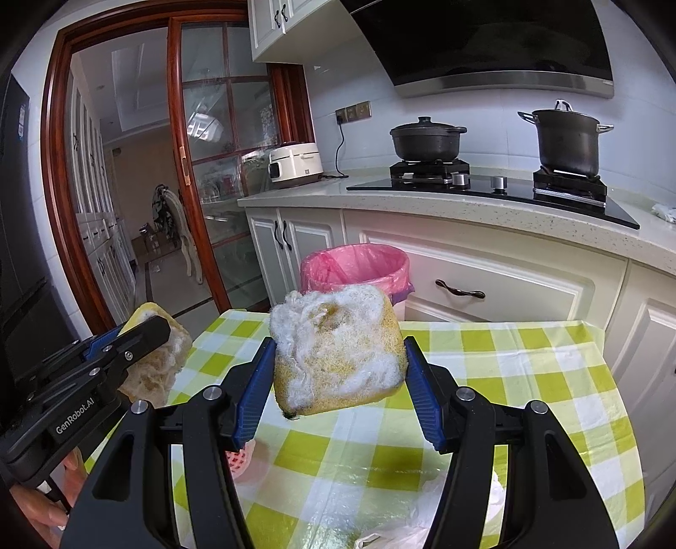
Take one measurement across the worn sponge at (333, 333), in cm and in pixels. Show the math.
Real span ≈ 5.2 cm
Endpoints: (326, 292), (346, 408)
Apparent span = √((346 − 326)² + (408 − 292)²) = 118 px
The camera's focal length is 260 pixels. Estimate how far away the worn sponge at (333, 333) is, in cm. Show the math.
Depth = focal length × real span ÷ apparent span = 260 × 5.2 ÷ 118 = 11.5 cm
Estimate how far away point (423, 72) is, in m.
0.728
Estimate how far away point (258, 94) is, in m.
1.295
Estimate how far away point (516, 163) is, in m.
0.754
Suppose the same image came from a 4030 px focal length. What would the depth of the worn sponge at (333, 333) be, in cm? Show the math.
Depth = focal length × real span ÷ apparent span = 4030 × 5.2 ÷ 118 = 177.6 cm
